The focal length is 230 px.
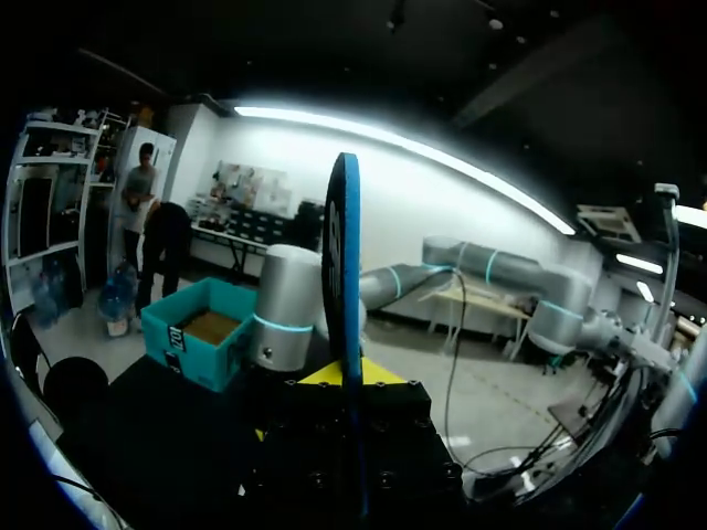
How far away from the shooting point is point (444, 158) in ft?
8.54

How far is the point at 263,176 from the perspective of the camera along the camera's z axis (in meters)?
2.94

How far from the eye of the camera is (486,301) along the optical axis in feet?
9.98

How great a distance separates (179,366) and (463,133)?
3640mm

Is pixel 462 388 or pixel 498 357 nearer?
pixel 462 388

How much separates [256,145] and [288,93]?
3.035 feet

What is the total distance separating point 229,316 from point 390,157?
2.98 metres

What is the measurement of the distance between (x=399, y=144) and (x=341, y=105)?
0.92 meters

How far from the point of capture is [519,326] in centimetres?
299.4

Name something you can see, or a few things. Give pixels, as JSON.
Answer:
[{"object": "insole", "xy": [345, 320]}]

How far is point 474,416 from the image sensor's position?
1.63m

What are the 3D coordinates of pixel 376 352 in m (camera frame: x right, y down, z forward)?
(0.239, 0.903, 2.454)

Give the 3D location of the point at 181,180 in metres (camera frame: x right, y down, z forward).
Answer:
(-2.481, -1.298, 2.490)

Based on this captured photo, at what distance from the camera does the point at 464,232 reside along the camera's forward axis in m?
3.22

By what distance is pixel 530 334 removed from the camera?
0.38 m

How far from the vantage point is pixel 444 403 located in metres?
1.79

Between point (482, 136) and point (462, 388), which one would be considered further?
point (482, 136)

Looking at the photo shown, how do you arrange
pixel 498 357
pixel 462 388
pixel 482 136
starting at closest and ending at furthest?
1. pixel 462 388
2. pixel 482 136
3. pixel 498 357
